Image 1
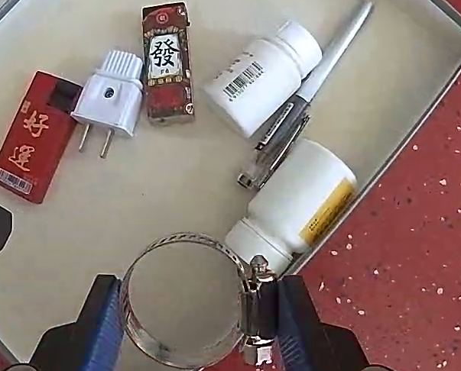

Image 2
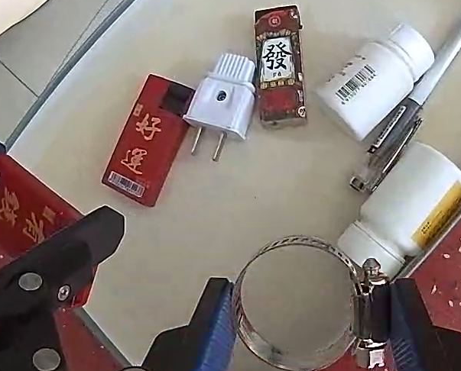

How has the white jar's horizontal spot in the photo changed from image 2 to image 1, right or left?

left

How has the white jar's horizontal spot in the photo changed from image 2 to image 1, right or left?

left

